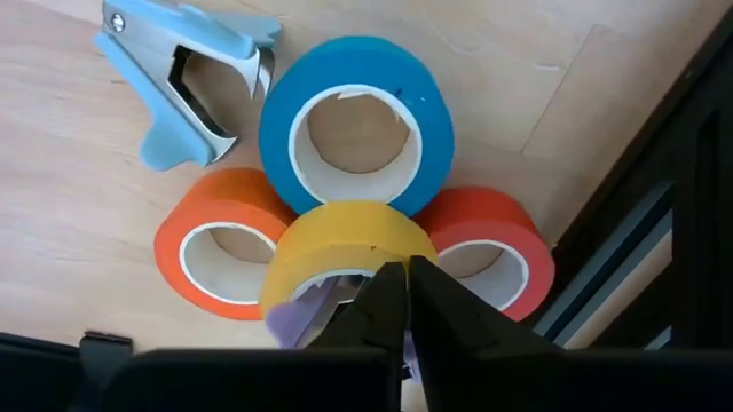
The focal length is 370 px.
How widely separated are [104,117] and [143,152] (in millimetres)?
46

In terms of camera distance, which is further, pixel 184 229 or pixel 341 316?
pixel 184 229

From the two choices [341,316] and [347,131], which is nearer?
[341,316]

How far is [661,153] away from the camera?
0.123 m

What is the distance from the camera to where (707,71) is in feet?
0.373

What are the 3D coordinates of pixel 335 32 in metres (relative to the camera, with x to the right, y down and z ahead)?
(-0.010, -0.056, 0.118)

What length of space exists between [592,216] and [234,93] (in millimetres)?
144

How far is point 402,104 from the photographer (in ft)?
0.348

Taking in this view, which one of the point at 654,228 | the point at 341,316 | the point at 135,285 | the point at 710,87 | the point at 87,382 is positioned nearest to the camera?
the point at 341,316

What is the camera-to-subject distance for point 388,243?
0.109 meters

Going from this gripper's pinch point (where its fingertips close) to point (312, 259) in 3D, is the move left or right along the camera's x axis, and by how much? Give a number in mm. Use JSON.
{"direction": "left", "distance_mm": 27}

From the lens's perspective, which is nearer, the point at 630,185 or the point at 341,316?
the point at 341,316

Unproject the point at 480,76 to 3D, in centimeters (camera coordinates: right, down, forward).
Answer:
(3.8, -4.5, 12.4)

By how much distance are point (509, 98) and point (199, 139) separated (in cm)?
10.3

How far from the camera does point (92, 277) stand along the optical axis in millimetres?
184

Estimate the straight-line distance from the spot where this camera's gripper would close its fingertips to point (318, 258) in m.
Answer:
0.025

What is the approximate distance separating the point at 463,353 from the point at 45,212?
18.9 cm

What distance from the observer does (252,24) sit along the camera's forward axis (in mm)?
113

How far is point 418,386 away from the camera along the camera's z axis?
228 mm

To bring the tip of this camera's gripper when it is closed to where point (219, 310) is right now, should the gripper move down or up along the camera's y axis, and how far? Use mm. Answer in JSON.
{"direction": "down", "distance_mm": 25}

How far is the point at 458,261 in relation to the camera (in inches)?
6.60

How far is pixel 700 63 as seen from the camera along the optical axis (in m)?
0.116

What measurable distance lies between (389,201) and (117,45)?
0.313 ft

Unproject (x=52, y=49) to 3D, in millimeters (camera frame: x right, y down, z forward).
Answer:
(-106, -54, 124)

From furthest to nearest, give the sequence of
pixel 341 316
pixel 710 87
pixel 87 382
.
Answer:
1. pixel 87 382
2. pixel 710 87
3. pixel 341 316

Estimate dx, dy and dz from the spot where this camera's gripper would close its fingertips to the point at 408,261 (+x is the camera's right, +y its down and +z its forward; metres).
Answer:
(0.001, -0.004, -0.004)

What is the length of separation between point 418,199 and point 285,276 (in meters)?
0.049
